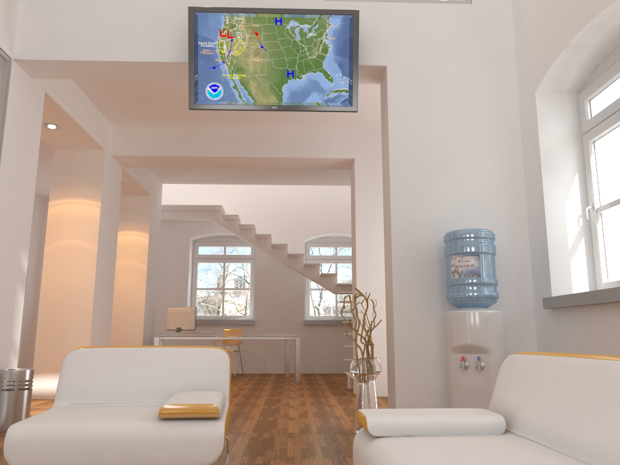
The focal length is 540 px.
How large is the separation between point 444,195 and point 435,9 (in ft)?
5.52

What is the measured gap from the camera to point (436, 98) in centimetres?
455

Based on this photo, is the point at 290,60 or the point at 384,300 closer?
the point at 290,60

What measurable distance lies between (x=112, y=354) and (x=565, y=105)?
376cm

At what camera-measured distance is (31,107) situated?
4821 millimetres

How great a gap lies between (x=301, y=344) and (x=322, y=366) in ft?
1.90

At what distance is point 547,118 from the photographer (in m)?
4.22

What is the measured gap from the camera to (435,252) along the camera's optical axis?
430 centimetres

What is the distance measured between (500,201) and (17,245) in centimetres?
409

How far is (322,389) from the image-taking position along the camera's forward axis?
286 inches

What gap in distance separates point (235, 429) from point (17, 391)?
5.63 ft

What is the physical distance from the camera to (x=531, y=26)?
4.32 m

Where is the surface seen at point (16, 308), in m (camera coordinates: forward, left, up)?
(4.60, 2.51, -0.65)

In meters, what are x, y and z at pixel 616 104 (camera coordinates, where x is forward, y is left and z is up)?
(3.73, -2.13, 0.89)

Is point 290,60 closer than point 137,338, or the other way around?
point 290,60

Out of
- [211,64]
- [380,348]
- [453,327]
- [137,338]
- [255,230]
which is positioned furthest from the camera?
[255,230]

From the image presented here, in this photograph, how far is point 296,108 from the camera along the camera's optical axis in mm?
4418

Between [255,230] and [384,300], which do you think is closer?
[384,300]

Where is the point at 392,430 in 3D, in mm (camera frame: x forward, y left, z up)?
(1990, -306, -733)

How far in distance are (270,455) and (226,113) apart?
4.40m

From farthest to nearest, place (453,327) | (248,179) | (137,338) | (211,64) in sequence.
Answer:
(248,179) → (137,338) → (211,64) → (453,327)

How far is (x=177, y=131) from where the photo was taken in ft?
22.9

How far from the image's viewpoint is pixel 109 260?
689cm
